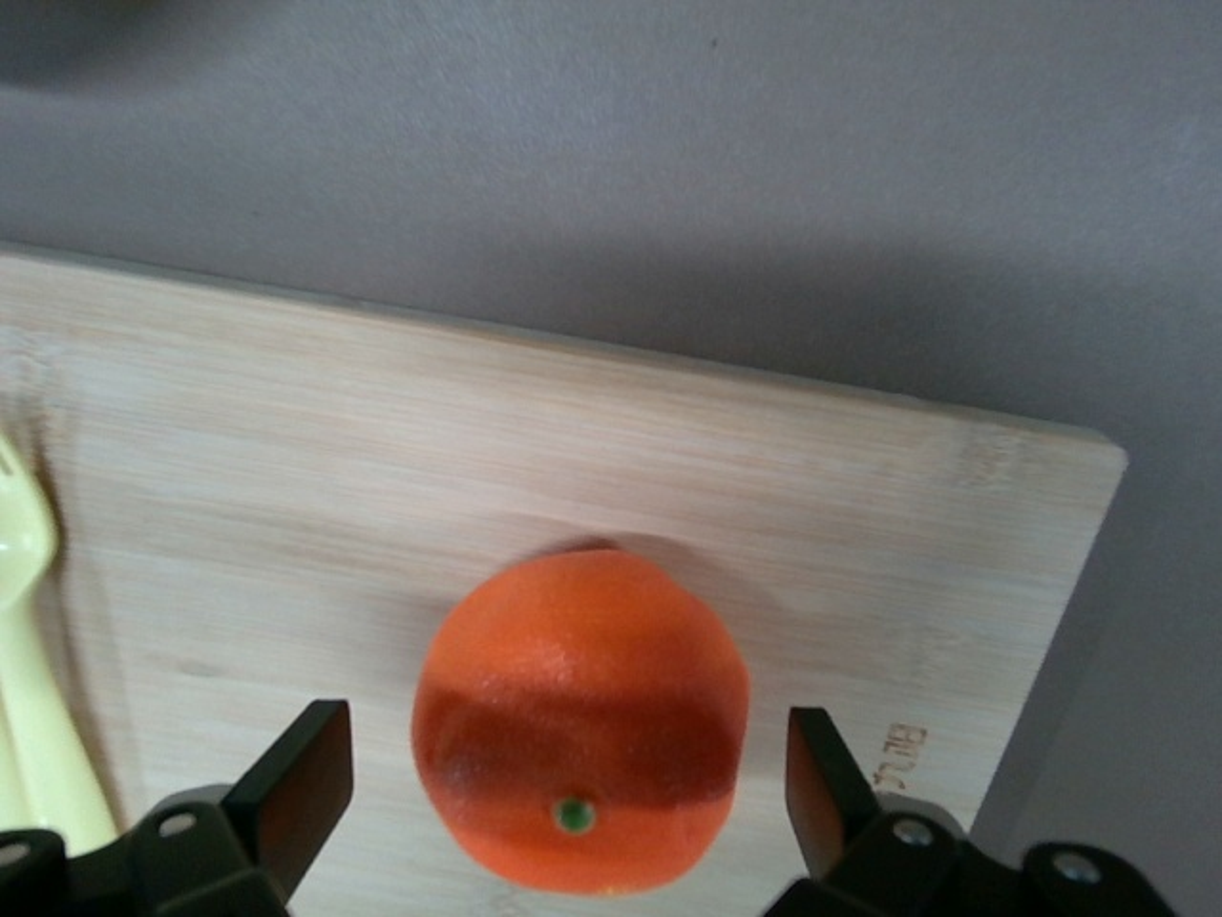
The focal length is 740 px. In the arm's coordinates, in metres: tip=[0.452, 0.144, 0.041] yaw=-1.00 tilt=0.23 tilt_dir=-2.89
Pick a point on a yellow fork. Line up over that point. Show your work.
Yellow fork: at (21, 633)
Spot straight below the gripper: (570, 746)
Gap right in the picture ≈ -0.154 m
Gap up in the picture ≈ 0.008 m
Picture right, in the arm's axes = (cos(yaw), sin(yaw)) = (cos(-1.00), sin(-1.00)) = (0.540, -0.841)
Picture up, in the arm's axes = (-sin(yaw), cos(yaw)) = (0.841, 0.540)
Move = gap right * picture right + gap up * picture up = -0.154 * (0.540, -0.841) + 0.008 * (0.841, 0.540) = (-0.076, 0.134) m
New position = tip + move = (0.452, 0.144) + (-0.076, 0.134) = (0.376, 0.278) m
Length of the move = sqrt((-0.076)^2 + 0.134^2) = 0.154 m
Lined up before the move (within 0.02 m)? 0.154 >= 0.02, so no
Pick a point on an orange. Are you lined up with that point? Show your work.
Orange: at (577, 719)
Spot straight below the gripper: (570, 746)
Gap right in the picture ≈ 0.005 m
Gap up in the picture ≈ 0.018 m
Picture right, in the arm's axes = (cos(yaw), sin(yaw)) = (cos(-1.00), sin(-1.00)) = (0.540, -0.841)
Picture up, in the arm's axes = (-sin(yaw), cos(yaw)) = (0.841, 0.540)
Move = gap right * picture right + gap up * picture up = 0.005 * (0.540, -0.841) + 0.018 * (0.841, 0.540) = (0.018, 0.006) m
New position = tip + move = (0.452, 0.144) + (0.018, 0.006) = (0.470, 0.150) m
Length of the move = sqrt(0.018^2 + 0.006^2) = 0.019 m
Lined up (within 0.02 m)? 0.019 < 0.02, so yes
